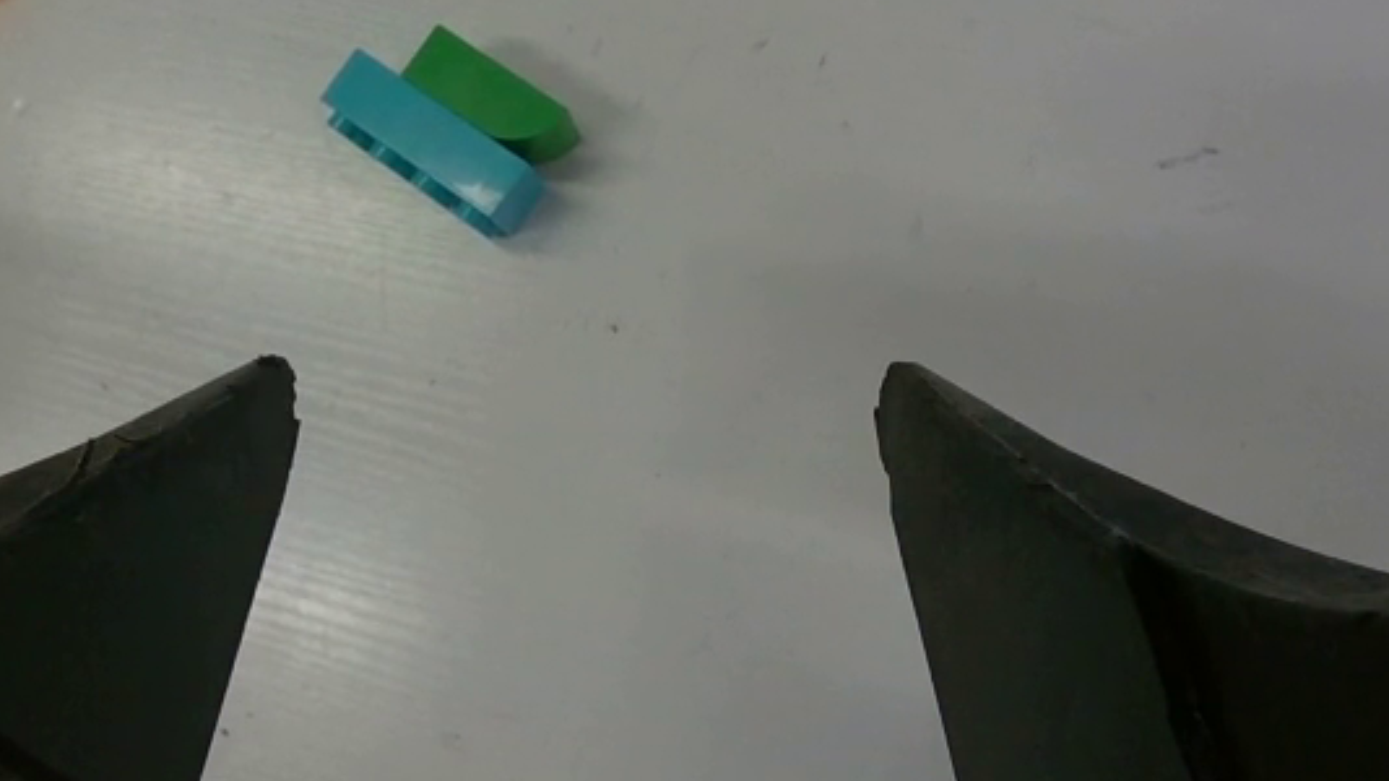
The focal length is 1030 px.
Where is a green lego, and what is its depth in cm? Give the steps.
Position in the image: (451, 71)
Opposite edges: (419, 49), (570, 150)
Size in the image = √((570 - 419)² + (150 - 49)²) = 182 px
Actual size ≈ 5.3 cm
Distance from the camera = focal length × actual size / size in the image = 1030 × 5.3 / 182 = 30.0 cm
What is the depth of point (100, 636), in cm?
9.6
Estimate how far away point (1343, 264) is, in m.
0.295
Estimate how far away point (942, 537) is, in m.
0.120
